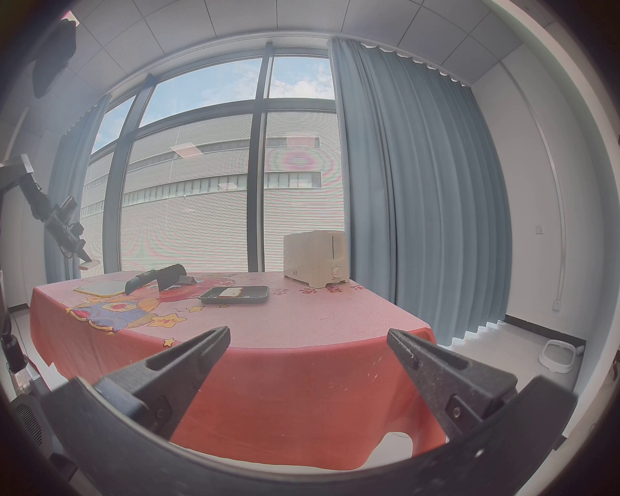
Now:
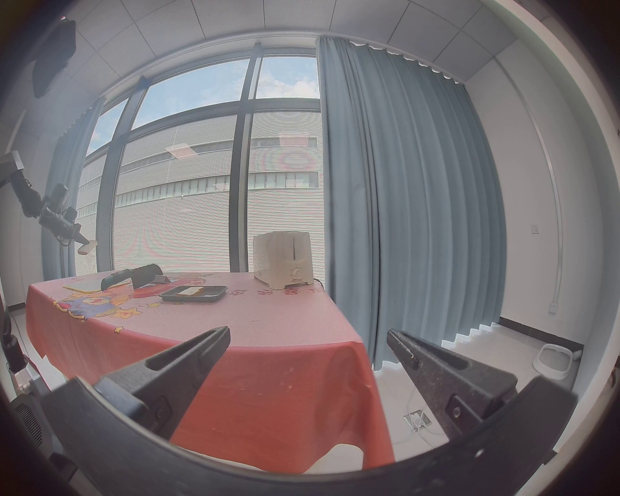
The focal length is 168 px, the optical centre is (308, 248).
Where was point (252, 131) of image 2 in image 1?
[264, 130]
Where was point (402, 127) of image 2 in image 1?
[415, 130]
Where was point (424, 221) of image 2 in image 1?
[437, 221]
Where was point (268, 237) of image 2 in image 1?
[306, 236]
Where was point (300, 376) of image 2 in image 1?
[384, 365]
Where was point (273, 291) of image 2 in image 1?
[315, 289]
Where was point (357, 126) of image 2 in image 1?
[374, 128]
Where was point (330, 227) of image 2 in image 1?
[351, 227]
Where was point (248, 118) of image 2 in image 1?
[263, 117]
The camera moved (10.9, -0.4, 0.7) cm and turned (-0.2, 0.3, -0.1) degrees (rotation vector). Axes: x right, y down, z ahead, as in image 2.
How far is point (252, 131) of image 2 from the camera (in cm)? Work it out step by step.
In image 1: (264, 130)
Lens distortion: too large to triangulate
Estimated depth ≈ 105.3 cm
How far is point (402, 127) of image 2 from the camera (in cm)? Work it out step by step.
In image 1: (415, 130)
Lens distortion: too large to triangulate
Estimated depth ≈ 93.1 cm
